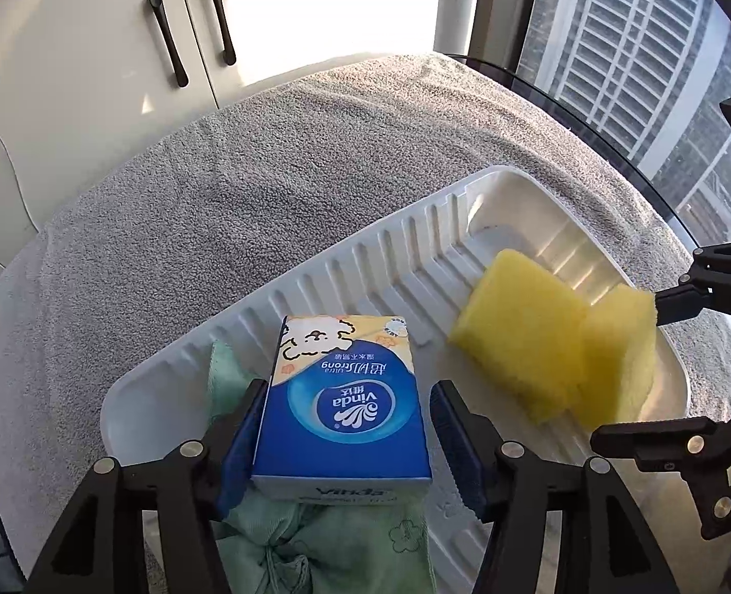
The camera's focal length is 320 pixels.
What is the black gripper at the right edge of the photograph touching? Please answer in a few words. A yellow sponge
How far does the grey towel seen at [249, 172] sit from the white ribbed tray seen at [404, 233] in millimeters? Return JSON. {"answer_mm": 128}
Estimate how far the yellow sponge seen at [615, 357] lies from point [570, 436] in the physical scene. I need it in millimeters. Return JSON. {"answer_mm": 57}
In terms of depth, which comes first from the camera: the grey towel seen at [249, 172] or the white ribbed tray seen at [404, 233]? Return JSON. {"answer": "white ribbed tray"}
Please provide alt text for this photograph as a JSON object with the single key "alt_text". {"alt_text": "Black robotic grippers over a white ribbed tray containing a blue Vinda tissue pack, yellow sponge material and a green cloth, on a surface covered with grey fabric."}
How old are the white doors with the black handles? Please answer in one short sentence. The age of the doors cannot be determined from the photograph.
